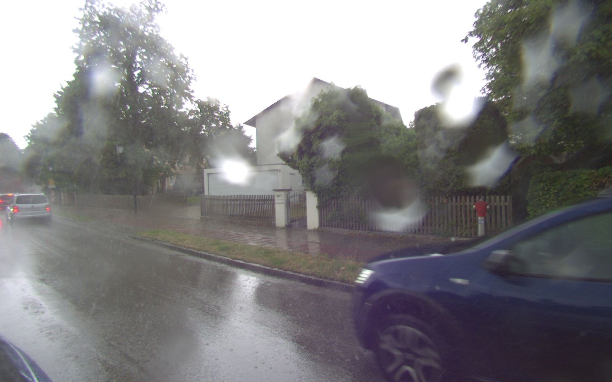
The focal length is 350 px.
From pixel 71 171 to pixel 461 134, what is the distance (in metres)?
36.3

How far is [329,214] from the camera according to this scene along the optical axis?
1135 cm

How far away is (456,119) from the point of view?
8.20m

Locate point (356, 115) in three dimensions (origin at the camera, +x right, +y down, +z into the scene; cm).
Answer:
(157, -229, 1103)

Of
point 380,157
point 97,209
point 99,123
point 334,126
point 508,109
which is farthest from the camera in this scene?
point 97,209

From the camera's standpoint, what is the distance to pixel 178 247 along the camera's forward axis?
9.94 metres

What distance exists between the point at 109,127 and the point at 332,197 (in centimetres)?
2151

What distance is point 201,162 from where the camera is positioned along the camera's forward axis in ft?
91.2

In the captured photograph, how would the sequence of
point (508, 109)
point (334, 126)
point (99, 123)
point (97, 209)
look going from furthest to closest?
point (97, 209) > point (99, 123) > point (334, 126) > point (508, 109)

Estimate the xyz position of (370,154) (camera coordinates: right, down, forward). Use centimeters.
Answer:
(190, -103, 1040)

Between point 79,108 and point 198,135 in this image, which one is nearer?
point 198,135

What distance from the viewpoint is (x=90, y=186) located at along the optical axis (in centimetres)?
3117

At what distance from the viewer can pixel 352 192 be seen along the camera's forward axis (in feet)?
34.3

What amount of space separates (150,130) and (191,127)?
21.0 ft

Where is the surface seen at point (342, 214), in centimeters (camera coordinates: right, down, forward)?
(113, 69, 1078)

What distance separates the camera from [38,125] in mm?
50467

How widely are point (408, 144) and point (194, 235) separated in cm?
711

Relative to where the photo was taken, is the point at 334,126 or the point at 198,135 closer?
the point at 334,126

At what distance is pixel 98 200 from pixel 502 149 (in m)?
29.8

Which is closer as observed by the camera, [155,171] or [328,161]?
[328,161]

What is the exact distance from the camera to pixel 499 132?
311 inches

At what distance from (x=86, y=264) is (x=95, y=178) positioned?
82.3 ft

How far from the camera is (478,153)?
8.19 metres
